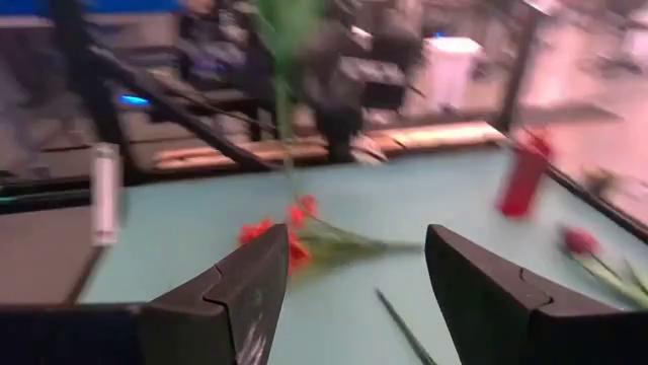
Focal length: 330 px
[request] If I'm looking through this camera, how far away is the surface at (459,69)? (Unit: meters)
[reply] around 3.332 m
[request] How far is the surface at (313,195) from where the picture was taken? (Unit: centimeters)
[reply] around 54.3 cm
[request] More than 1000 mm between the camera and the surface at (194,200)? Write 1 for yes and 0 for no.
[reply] 0
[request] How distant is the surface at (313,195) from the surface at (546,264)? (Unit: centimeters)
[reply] around 34.4 cm
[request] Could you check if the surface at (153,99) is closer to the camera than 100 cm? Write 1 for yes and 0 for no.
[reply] 1
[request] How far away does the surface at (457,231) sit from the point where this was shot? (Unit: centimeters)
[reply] around 48.3 cm
